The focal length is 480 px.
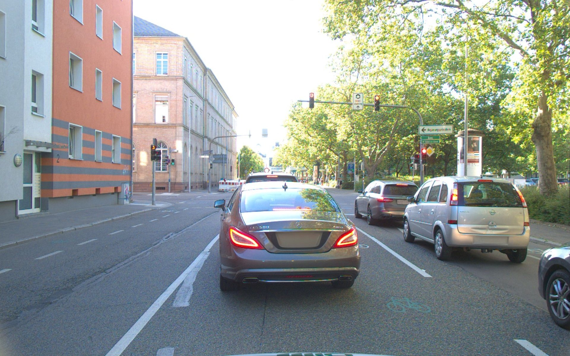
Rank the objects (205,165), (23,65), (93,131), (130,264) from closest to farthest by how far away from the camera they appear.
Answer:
1. (130,264)
2. (23,65)
3. (93,131)
4. (205,165)

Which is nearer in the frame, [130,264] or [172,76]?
[130,264]

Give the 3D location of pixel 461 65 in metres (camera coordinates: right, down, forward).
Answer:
(7.71, -4.70, 21.49)

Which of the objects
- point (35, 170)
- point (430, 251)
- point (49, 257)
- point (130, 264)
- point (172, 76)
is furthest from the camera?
point (172, 76)

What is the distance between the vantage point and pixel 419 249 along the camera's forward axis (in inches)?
421

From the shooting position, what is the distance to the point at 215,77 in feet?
198

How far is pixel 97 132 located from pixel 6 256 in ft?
44.7

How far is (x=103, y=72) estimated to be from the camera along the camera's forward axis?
74.8 ft

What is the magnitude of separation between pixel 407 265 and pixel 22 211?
13763 millimetres

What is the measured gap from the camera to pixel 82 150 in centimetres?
2051

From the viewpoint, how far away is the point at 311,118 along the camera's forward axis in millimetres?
73400

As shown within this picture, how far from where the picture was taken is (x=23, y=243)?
1135 centimetres

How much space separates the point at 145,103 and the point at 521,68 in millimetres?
33955

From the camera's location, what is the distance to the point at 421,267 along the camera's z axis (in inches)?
328

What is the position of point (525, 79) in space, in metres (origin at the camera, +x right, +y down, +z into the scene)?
(8.08, -3.13, 16.46)

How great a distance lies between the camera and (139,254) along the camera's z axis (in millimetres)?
9668

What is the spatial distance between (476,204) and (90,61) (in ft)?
59.6

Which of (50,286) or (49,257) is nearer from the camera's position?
(50,286)

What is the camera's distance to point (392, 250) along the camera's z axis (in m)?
10.4

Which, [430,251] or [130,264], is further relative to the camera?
[430,251]

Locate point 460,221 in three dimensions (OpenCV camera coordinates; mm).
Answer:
(3179, 824, 8950)

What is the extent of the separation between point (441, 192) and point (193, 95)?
43.3 meters

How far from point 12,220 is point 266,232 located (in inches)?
515
